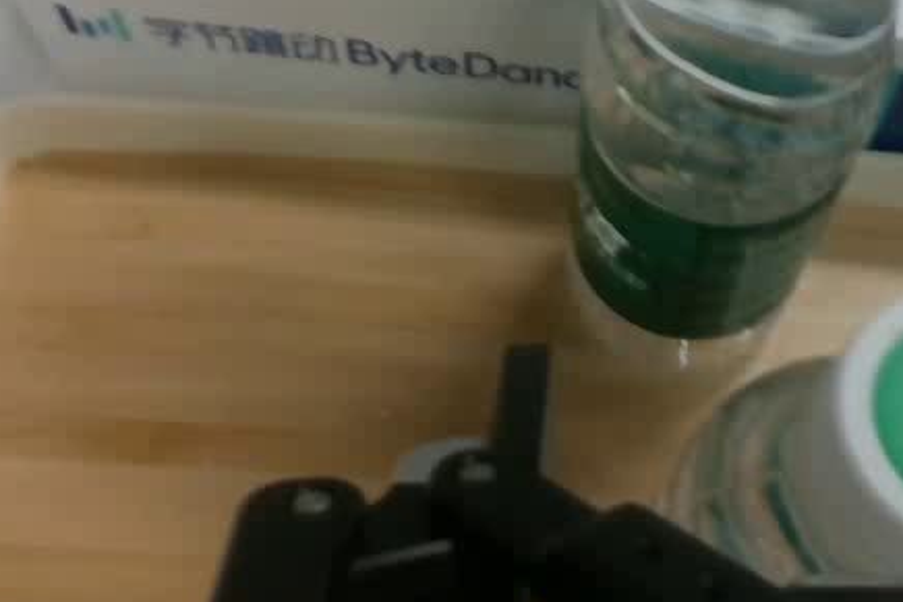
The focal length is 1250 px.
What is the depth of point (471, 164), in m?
0.356
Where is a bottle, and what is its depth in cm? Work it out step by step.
Pixel: (740, 54)
Endpoints: (596, 11), (891, 66)
Size in the image = √((891 − 596)² + (66 − 11)²) = 300 px
True size ≈ 5.7 cm
Depth = focal length × true size / size in the image = 1250 × 5.7 / 300 = 23.8 cm
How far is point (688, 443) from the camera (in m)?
0.318
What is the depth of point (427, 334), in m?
0.329
